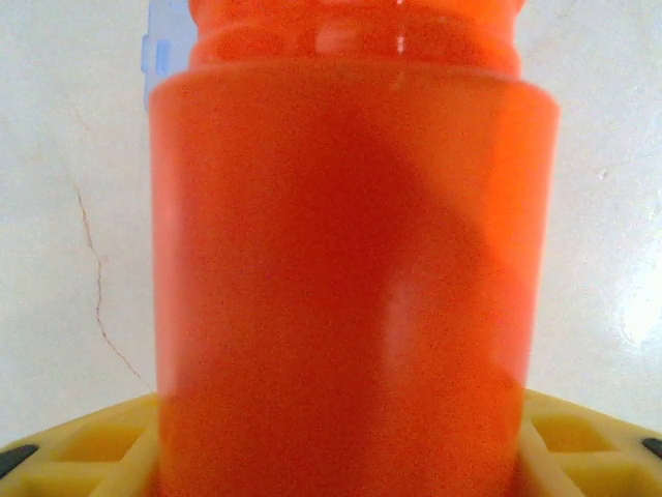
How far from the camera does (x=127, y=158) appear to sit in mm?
164

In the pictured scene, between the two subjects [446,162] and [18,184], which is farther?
[18,184]

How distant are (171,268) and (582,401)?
6.09 inches

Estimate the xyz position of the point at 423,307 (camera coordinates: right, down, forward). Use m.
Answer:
(0.012, 0.007, 0.051)

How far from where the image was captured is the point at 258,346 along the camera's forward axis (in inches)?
2.03

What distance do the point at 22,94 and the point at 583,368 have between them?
24.4cm

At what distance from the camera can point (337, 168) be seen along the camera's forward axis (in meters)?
0.05

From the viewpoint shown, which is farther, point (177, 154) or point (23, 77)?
point (23, 77)

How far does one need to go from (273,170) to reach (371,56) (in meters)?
0.02

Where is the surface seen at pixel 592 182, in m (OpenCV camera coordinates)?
(0.081, -0.020, 0.126)

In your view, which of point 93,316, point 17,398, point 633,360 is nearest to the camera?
point 633,360

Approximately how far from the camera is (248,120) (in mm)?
48

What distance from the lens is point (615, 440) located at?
2.42 inches

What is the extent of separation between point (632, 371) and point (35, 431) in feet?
0.96

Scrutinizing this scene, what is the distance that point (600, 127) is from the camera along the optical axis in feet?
0.40

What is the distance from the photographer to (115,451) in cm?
6.8

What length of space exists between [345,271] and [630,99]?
0.12 meters

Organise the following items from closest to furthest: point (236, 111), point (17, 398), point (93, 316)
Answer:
point (236, 111) < point (93, 316) < point (17, 398)

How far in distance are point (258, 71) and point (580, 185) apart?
118 mm

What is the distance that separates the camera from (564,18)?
11.5 centimetres

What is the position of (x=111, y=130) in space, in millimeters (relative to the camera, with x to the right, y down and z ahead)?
(-88, -47, 162)

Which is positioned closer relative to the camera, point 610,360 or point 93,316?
point 610,360

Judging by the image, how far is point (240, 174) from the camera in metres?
0.05
